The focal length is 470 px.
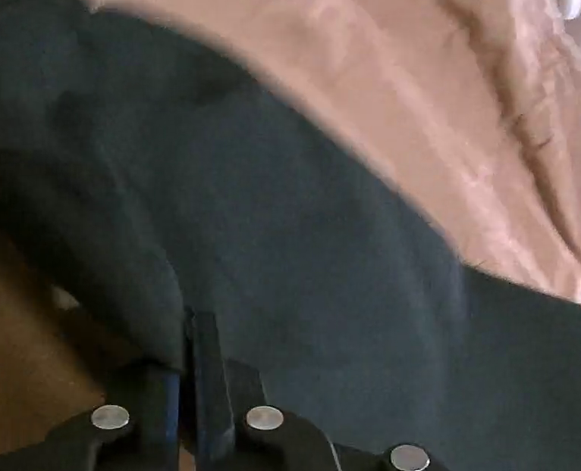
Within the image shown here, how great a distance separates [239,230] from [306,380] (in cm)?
5.8

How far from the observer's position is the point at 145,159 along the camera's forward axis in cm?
14.3

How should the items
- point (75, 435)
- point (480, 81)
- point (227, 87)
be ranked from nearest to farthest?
1. point (75, 435)
2. point (227, 87)
3. point (480, 81)

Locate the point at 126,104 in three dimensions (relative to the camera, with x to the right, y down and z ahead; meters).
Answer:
(-0.054, -0.044, 0.145)

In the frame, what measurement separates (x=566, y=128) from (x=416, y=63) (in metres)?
0.23

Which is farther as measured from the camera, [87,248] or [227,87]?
[227,87]

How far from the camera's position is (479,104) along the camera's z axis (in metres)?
0.43

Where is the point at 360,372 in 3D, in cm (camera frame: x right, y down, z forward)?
(2.9, 5.3, 17.6)

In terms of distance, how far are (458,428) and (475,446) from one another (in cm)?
1.7

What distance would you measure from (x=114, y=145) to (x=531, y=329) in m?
0.26

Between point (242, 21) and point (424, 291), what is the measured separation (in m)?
0.17

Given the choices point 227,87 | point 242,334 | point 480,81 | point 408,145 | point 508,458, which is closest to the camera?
point 242,334

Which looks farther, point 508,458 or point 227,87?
point 508,458

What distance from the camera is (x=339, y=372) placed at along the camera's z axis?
16.9 cm

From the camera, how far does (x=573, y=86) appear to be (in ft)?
1.64

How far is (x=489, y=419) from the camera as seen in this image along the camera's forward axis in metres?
0.22

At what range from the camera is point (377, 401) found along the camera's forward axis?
0.18 meters

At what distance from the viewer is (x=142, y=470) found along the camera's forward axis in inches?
2.69

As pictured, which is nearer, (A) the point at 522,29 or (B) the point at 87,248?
(B) the point at 87,248

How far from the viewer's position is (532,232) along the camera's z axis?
15.06 inches

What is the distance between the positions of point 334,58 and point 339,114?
0.04 m

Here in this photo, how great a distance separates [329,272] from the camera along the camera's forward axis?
0.17 meters

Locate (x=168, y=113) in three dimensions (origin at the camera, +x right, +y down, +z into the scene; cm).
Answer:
(-4.1, -4.2, 15.4)
